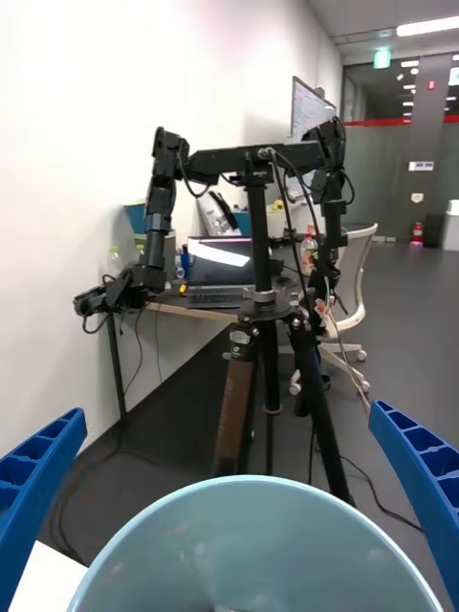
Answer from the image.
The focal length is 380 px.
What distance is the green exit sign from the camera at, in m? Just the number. 5.28
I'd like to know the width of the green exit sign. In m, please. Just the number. 0.25
